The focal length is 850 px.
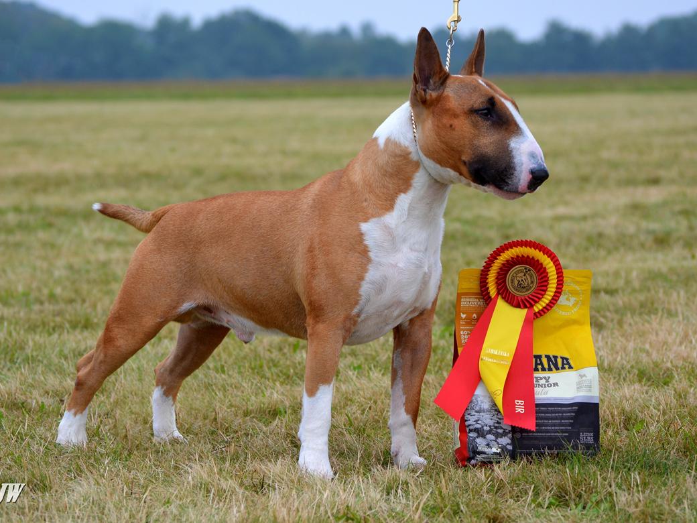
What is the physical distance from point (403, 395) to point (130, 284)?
1.49 meters

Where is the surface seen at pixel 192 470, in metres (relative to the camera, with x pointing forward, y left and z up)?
(3.95, 0.73, -0.97)

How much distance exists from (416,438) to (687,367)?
6.26 feet

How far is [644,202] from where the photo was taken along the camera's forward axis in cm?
1148

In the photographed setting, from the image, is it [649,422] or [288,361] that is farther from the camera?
[288,361]

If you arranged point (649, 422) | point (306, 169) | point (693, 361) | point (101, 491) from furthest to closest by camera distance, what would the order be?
point (306, 169) > point (693, 361) > point (649, 422) > point (101, 491)

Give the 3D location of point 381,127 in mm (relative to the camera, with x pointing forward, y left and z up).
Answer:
(4008, -157, 633)

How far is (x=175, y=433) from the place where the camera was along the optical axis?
4735mm

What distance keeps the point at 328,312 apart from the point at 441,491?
93 centimetres

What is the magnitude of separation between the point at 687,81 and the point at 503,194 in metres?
63.4

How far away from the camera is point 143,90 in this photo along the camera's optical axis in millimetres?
67950

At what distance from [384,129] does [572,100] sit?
37.6m

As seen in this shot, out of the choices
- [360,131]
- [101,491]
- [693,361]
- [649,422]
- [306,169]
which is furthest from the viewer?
[360,131]

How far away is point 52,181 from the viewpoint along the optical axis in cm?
1504

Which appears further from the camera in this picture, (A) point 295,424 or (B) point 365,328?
(A) point 295,424

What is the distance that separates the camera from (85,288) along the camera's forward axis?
778 centimetres

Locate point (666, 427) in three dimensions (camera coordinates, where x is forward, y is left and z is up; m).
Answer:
(4.32, -1.62, -0.85)

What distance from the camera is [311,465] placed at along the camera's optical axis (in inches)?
155

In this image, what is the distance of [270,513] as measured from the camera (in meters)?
3.41

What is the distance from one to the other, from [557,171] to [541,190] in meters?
1.80

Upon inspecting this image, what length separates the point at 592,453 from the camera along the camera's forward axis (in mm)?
4038

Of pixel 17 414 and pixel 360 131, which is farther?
pixel 360 131

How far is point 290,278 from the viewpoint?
4.05 meters
